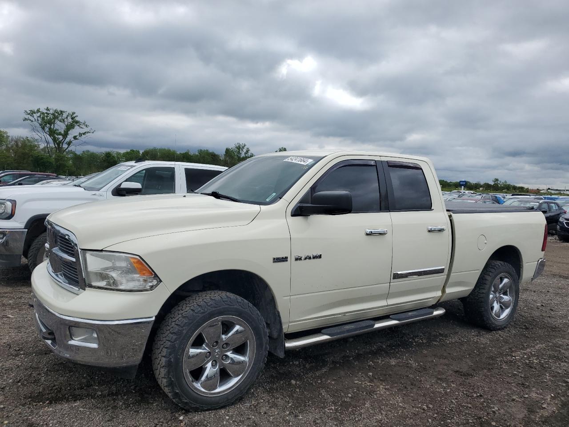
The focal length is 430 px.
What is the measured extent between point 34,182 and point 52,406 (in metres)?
23.1

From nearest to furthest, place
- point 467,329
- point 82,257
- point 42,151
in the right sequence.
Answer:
point 82,257 → point 467,329 → point 42,151

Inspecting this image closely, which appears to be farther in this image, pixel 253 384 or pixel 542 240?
pixel 542 240

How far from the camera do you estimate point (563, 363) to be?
13.8 ft

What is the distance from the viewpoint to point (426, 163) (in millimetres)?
4633

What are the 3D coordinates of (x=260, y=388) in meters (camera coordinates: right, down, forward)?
(-0.19, 1.40, 3.39)

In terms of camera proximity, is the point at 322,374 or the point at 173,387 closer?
the point at 173,387

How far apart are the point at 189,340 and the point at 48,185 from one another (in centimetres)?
500

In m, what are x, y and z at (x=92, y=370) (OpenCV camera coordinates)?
(-1.58, 1.29, 3.49)

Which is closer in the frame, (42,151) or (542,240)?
(542,240)

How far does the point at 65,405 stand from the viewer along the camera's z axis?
296 centimetres

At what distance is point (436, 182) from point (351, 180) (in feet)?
4.12

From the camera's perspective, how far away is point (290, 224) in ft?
10.9

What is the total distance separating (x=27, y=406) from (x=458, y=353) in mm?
3820

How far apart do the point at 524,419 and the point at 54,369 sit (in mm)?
3668

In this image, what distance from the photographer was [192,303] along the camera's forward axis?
114 inches

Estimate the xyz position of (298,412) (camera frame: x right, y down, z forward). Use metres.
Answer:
(0.10, 1.44, 3.07)

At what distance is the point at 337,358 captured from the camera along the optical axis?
13.4 ft

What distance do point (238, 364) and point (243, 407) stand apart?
1.08ft

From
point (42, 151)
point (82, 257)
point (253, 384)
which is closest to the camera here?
point (82, 257)

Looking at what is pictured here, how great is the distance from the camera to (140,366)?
366 cm

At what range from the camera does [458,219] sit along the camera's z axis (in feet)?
14.8

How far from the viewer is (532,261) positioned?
5.40 m
